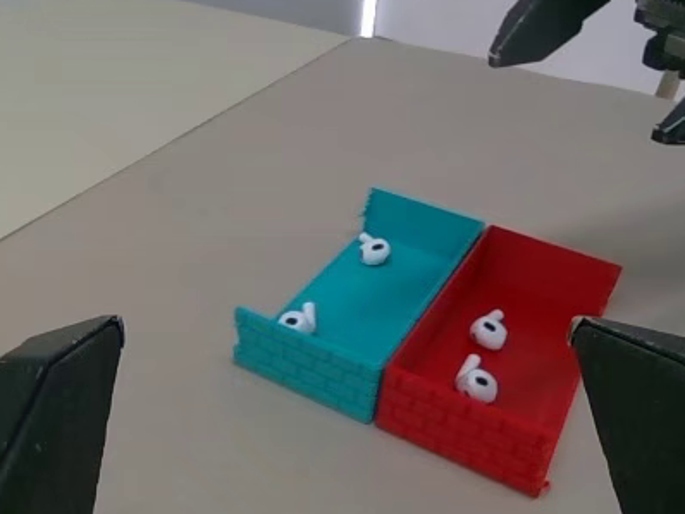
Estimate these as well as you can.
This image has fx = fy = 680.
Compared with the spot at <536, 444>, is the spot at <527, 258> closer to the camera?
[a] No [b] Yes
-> a
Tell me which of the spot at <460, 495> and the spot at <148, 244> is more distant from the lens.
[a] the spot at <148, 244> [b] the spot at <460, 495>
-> a
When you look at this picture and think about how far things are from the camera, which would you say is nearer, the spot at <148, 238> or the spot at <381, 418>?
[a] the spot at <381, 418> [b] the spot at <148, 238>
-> a
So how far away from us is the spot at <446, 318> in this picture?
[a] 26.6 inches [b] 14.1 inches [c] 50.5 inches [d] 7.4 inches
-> b
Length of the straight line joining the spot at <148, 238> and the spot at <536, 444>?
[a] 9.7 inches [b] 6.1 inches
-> a
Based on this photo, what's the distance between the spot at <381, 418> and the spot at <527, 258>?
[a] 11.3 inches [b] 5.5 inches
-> b
